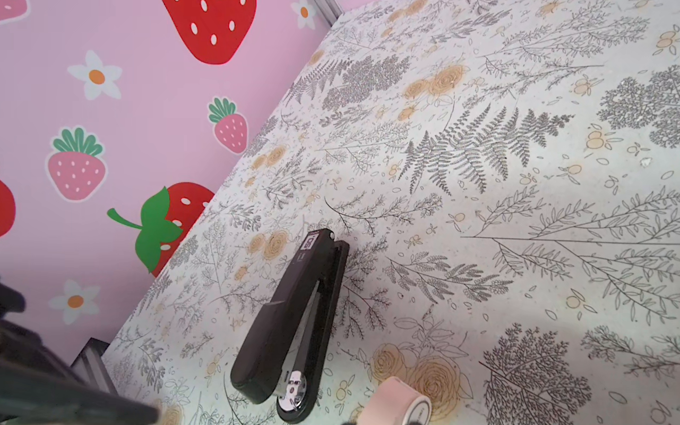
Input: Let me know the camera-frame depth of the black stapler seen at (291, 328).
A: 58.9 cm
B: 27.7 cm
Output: B
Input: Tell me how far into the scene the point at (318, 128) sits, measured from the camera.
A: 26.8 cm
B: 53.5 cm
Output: B
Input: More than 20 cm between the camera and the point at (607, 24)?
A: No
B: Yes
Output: B
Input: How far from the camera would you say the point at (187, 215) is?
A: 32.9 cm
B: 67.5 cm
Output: B
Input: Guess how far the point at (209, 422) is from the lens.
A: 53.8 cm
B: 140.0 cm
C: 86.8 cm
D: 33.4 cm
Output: D
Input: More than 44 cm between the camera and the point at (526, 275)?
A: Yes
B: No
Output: B
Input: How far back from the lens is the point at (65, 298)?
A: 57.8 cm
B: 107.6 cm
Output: A
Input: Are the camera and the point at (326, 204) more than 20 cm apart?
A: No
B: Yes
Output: B
